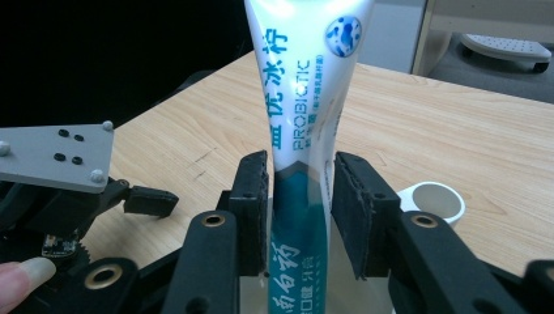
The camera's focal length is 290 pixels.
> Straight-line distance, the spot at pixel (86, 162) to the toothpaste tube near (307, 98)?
A straight line from the spot at pixel (86, 162) to the toothpaste tube near (307, 98) would be 5 in long.
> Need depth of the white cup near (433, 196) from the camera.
The distance between the camera and the white cup near (433, 196) comes out to 5 in.
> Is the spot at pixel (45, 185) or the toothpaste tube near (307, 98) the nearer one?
Comparing the spot at pixel (45, 185) and the toothpaste tube near (307, 98), the smaller distance from the camera belongs to the toothpaste tube near (307, 98).
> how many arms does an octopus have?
An octopus has eight arms.
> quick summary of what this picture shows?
Black gripper jaws are holding a white and teal tube upright over a light wood-look table, with a white round open-topped object to the right.
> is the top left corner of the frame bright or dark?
very dark, nearly black
